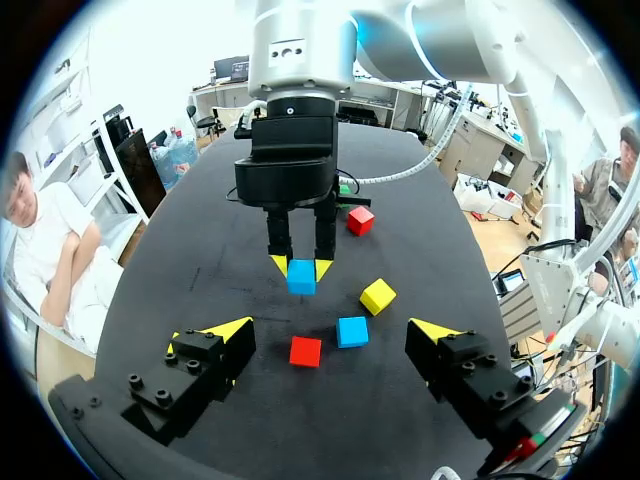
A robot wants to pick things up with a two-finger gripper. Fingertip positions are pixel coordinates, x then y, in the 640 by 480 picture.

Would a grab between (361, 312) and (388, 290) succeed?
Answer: Yes

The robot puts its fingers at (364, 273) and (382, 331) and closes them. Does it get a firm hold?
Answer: Yes

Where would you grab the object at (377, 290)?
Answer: [[357, 282], [395, 318]]

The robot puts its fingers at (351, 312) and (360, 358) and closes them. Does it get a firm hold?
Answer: Yes

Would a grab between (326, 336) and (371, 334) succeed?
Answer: Yes

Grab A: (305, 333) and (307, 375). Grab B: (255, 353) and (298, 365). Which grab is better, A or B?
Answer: A

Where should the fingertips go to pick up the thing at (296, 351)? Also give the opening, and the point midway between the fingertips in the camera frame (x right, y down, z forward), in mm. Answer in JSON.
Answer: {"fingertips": [[283, 351], [328, 356]], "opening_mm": 52, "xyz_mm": [-27, 125, 216]}

